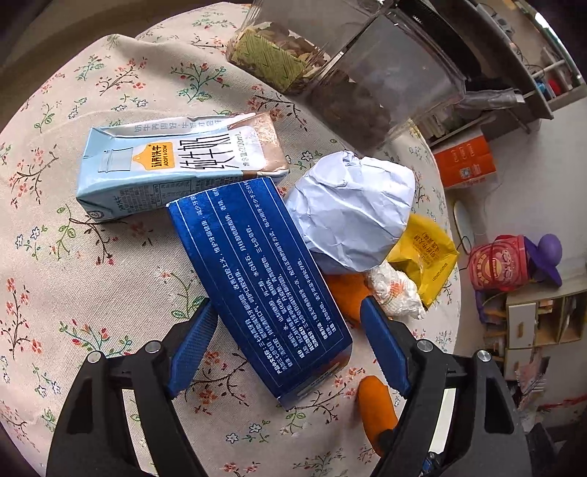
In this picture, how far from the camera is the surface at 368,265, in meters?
Looks like 0.115 metres.
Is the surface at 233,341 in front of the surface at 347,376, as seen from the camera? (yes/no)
yes
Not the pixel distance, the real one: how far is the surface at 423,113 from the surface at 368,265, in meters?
Straight line: 0.169 metres.
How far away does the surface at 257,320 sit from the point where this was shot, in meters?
Depth: 0.098 metres.
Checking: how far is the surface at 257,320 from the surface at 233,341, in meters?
Somewhere around 0.045 metres.
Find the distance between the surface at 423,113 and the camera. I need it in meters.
I'd estimate 0.163 metres.
